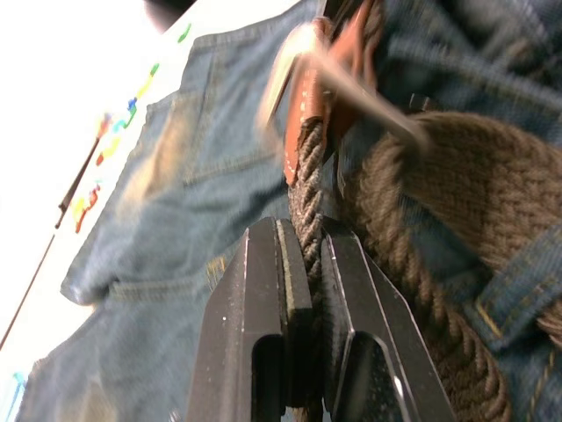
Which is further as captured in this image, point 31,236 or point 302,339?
point 31,236

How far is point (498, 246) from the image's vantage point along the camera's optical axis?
0.328ft

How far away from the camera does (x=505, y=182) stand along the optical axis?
0.099m

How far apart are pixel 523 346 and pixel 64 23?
0.856 metres

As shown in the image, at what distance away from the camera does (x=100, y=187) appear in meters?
0.554

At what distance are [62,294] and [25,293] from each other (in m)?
0.223

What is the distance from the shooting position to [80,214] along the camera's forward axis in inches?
21.98

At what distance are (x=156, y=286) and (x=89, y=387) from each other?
0.320ft

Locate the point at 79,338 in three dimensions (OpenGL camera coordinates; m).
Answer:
(-0.188, -0.122, -0.325)

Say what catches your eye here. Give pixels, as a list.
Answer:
- buckle (295, 61)

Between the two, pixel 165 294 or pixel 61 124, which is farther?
pixel 61 124

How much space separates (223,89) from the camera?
12.66 inches

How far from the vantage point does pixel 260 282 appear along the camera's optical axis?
6.4 cm

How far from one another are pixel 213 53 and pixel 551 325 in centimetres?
36.0

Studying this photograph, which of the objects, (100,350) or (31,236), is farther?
(31,236)

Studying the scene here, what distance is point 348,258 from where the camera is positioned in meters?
0.068

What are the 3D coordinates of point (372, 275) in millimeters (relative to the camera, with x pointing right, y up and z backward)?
(18, -13, -66)

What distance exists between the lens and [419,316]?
0.257 feet
